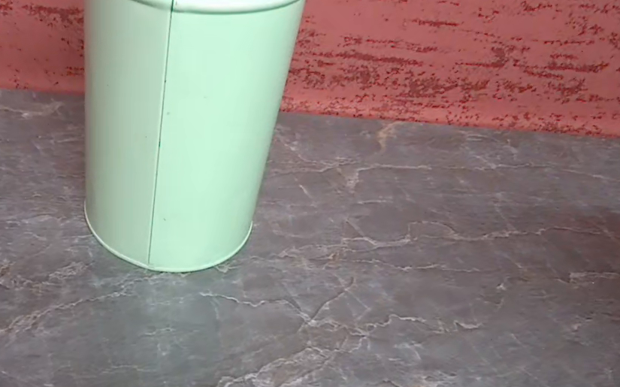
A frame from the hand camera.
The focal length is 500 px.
Q: How far are the spot at pixel (385, 270) and the spot at pixel (284, 273) from each other, in inches?
A: 2.4 in
Q: Distance from camera to the spot at pixel (308, 70) minus distance to the spot at pixel (539, 358): what is it, in inches?
A: 6.5 in
Q: Compute the norm of the vector from the spot at pixel (25, 379) to the spot at pixel (379, 182). Answer in inches.
A: 10.7 in
Q: Can you tell how far the spot at pixel (567, 261) is from the camera, in inches?
A: 14.7 in
Q: i need the depth for the spot at pixel (385, 270)
Answer in inches.
A: 12.7 in
Q: Which is the more distant of the spot at pixel (379, 182) and the spot at pixel (284, 273)?
A: the spot at pixel (379, 182)
Q: So how far away from us is the spot at pixel (25, 379) in this picture, in inches?
A: 7.8 in
